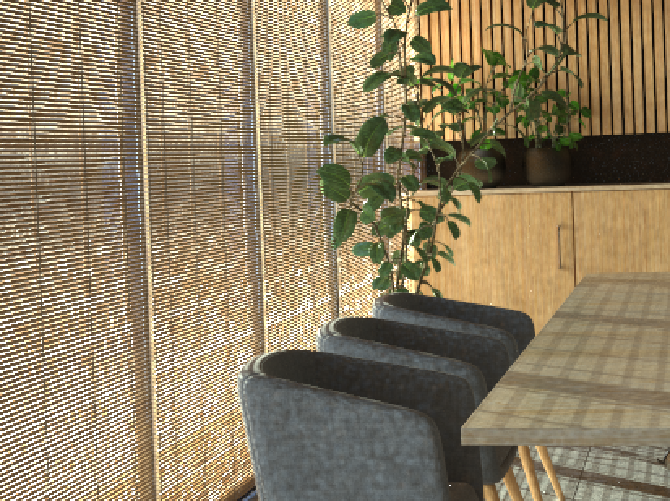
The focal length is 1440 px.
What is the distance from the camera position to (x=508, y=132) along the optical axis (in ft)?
35.6

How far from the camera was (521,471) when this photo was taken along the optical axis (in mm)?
6937

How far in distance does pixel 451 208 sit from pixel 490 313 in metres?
4.10

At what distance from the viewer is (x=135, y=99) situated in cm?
539

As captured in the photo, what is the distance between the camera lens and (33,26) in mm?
4532

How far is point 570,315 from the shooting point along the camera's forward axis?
5.23 metres

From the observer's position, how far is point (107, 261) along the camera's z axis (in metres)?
5.08

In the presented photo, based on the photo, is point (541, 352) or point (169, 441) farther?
point (169, 441)

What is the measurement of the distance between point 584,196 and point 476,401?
18.2ft

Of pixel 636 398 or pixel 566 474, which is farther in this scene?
pixel 566 474

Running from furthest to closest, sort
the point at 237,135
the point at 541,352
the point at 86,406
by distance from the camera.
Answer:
the point at 237,135 → the point at 86,406 → the point at 541,352

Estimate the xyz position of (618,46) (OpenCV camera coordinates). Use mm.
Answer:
(2116, -1523, 10598)

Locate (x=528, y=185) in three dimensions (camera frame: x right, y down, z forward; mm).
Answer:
(1488, -501, 11030)

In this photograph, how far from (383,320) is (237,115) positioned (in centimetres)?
174

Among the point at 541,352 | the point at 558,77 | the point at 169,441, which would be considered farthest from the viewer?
the point at 558,77

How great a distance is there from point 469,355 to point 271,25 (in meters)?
2.40

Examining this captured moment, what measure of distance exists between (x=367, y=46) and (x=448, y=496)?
5594mm

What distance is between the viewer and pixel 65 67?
15.6ft

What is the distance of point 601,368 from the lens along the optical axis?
12.9ft

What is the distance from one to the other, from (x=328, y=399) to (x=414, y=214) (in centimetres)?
649

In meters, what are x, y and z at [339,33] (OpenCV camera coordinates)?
(0.03, -1.29, 8.48)

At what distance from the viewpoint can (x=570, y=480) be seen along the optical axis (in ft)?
22.0

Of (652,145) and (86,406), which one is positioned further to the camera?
(652,145)
